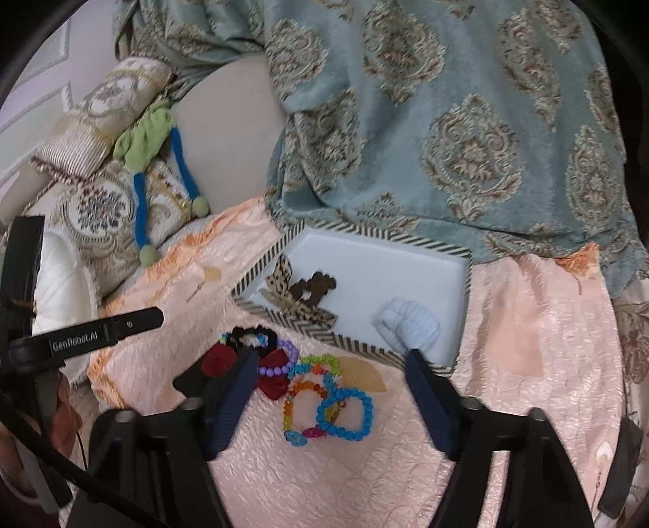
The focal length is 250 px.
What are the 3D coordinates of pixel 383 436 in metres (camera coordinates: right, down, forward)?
(0.058, 0.150, 0.219)

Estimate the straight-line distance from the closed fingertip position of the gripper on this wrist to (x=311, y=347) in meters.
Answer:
0.20

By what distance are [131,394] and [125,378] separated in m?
0.04

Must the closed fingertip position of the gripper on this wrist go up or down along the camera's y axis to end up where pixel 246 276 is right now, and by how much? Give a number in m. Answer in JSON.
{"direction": "up", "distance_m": 0.056}

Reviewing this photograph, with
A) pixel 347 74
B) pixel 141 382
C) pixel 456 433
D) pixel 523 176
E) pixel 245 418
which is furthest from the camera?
pixel 347 74

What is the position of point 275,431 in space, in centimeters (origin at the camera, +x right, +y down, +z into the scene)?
(-5.6, 15.5, 23.7)

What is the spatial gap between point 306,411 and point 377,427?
0.08 metres

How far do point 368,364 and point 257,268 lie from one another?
0.24 m

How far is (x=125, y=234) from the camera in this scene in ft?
1.82

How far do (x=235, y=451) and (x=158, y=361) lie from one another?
0.606 ft

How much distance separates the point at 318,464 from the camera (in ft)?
0.67

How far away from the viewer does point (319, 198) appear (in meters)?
0.55

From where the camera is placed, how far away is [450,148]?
38.1 cm

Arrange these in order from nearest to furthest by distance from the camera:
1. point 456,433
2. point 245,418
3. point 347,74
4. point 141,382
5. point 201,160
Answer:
point 456,433
point 245,418
point 141,382
point 347,74
point 201,160

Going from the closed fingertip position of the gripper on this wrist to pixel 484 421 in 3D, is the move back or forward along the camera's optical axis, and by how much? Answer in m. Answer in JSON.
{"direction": "back", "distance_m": 0.069}

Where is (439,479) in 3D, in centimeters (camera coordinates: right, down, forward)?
(10.7, 18.2, 16.9)

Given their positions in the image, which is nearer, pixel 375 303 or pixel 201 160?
pixel 375 303

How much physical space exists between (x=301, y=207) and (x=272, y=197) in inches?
3.01

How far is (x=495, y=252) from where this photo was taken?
36.7cm

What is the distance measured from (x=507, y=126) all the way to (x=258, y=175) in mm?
638

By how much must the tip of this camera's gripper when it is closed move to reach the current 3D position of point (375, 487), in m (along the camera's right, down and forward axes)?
(0.044, 0.151, 0.050)

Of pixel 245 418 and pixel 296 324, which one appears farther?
pixel 296 324

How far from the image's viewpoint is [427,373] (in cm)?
9.0

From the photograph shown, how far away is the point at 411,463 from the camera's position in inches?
7.49

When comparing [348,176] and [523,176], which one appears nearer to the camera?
[523,176]

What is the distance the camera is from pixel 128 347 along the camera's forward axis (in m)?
0.32

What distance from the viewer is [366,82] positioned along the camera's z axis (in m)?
0.36
